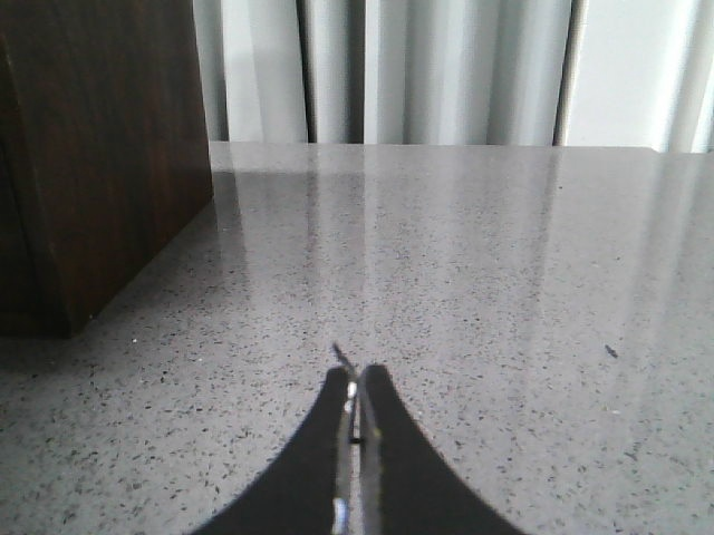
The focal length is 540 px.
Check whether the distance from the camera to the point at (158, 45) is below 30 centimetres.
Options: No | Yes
No
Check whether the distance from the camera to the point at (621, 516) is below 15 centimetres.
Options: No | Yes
No
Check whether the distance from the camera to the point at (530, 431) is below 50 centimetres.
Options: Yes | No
Yes
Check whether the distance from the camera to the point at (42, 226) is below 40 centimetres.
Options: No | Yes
Yes
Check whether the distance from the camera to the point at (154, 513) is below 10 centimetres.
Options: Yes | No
No
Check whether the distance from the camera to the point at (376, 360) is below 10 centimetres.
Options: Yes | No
No
